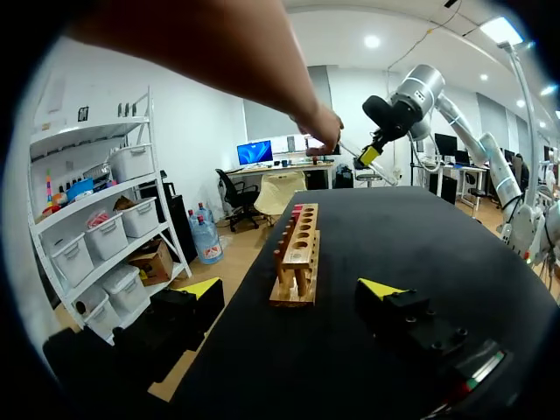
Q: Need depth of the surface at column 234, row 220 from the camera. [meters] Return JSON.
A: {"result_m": 2.65}
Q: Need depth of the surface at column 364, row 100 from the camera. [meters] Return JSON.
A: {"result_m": 2.43}
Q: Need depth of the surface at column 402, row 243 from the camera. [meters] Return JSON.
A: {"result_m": 0.37}
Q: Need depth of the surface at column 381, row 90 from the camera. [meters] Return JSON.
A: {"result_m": 2.28}
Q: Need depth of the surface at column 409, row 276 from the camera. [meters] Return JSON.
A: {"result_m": 0.27}
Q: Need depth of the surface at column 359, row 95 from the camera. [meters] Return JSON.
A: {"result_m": 2.42}
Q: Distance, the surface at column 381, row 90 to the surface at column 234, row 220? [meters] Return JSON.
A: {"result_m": 3.22}
